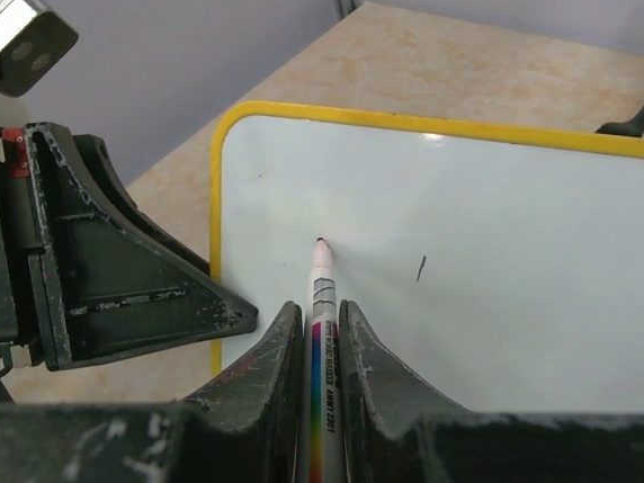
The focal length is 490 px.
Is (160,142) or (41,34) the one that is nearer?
(41,34)

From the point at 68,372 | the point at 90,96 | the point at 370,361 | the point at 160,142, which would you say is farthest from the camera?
the point at 160,142

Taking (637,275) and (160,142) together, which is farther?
(160,142)

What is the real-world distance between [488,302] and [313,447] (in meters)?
0.108

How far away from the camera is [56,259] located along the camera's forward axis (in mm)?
194

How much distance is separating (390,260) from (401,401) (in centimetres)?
12.1

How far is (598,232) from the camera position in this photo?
0.517ft

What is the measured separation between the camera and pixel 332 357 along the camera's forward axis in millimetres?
121

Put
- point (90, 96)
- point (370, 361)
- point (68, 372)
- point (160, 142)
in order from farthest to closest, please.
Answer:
point (160, 142) → point (90, 96) → point (68, 372) → point (370, 361)

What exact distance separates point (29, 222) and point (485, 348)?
184mm

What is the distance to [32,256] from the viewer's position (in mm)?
192

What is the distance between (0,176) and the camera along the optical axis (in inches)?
7.42

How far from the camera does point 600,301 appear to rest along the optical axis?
0.534 feet

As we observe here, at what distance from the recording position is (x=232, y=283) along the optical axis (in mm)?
234

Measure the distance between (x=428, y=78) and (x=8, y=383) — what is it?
22.42 inches

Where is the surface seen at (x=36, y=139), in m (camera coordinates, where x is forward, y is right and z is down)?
(0.193, -0.112, -0.040)

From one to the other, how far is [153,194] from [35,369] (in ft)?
0.750

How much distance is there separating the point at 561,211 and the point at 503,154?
0.090 ft

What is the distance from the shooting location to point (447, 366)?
193 mm

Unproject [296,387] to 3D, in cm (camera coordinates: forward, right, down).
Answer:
(10.1, -0.5, 3.0)

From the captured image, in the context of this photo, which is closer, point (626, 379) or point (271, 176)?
point (626, 379)

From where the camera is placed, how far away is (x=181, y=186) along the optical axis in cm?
58.8

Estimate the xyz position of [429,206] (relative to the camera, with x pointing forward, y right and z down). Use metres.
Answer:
(0.185, 0.041, -0.013)
